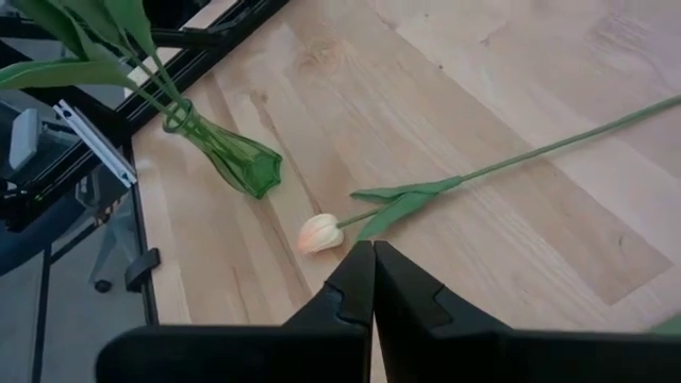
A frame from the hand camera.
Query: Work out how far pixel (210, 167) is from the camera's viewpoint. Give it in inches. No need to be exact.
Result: About 18 inches.
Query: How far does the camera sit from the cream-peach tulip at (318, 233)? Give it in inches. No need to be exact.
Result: About 12 inches.
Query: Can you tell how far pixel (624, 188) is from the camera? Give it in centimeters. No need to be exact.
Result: About 25 centimeters.
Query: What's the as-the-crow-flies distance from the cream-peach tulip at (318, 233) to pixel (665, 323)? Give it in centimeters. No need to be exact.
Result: About 25 centimeters.
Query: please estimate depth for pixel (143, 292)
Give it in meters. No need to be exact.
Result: About 0.42 meters.
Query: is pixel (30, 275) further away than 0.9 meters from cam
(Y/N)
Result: Y.
